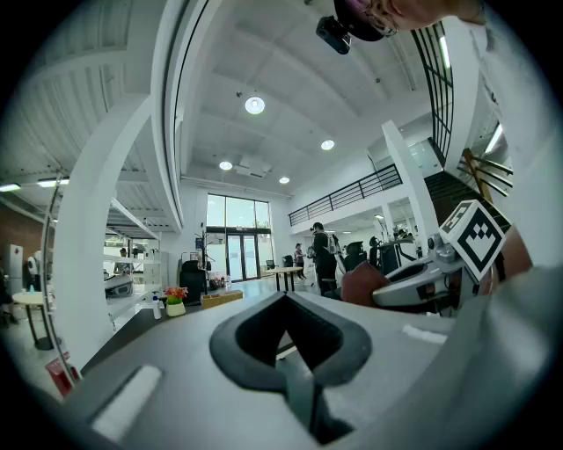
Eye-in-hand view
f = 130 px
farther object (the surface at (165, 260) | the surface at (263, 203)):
The surface at (263, 203).
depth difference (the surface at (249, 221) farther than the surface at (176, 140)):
3.80 metres.
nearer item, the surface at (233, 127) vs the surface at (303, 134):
The surface at (233, 127).
